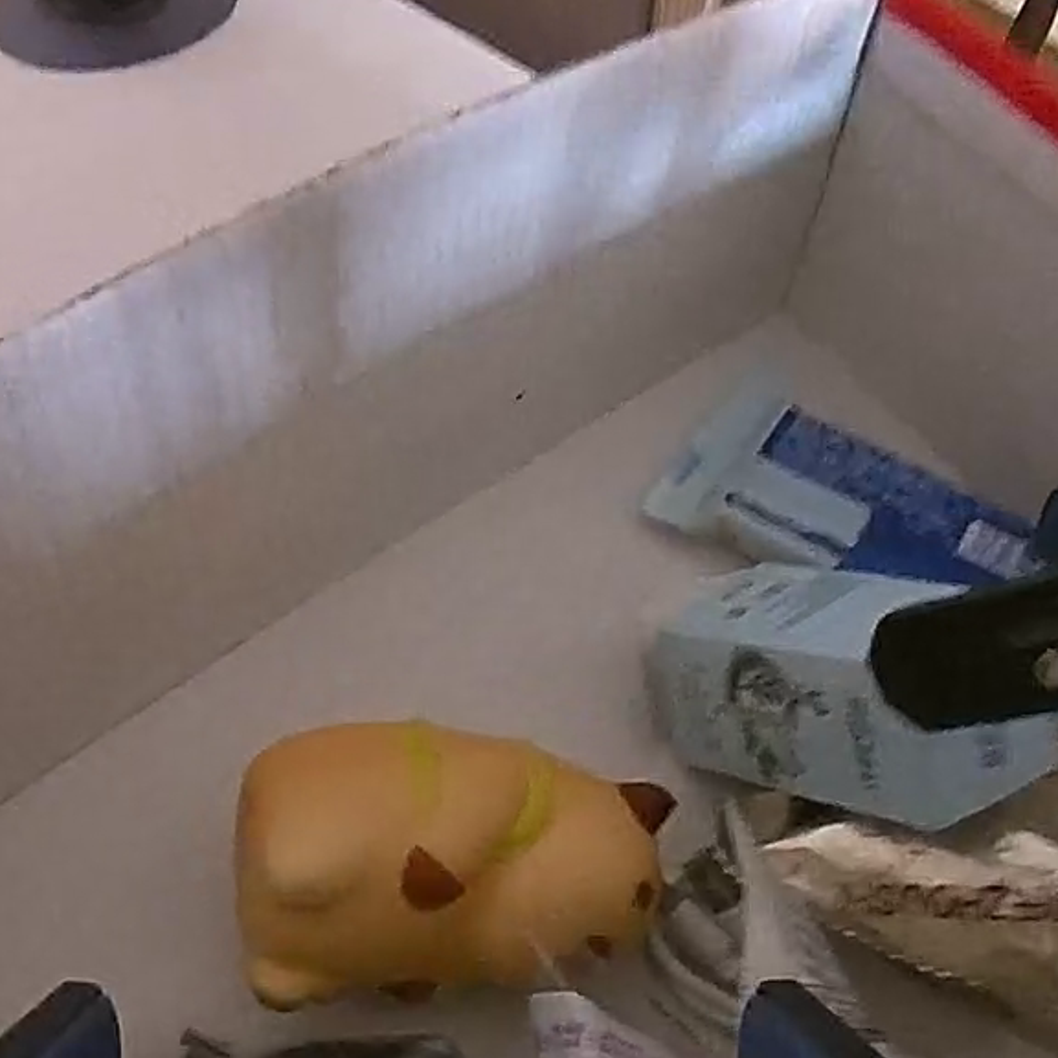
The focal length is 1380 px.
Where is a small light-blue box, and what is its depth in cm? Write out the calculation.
Position in the image: (766, 662)
Opposite edges: (828, 801), (890, 577)
Apparent size = sqrt((890 - 828)^2 + (801 - 577)^2) = 232 px
Actual size ≈ 4.2 cm
Distance = focal length * actual size / apparent size = 1380 * 4.2 / 232 = 25.0 cm
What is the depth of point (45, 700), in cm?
25.0
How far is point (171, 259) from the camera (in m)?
0.19
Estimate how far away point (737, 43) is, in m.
0.24
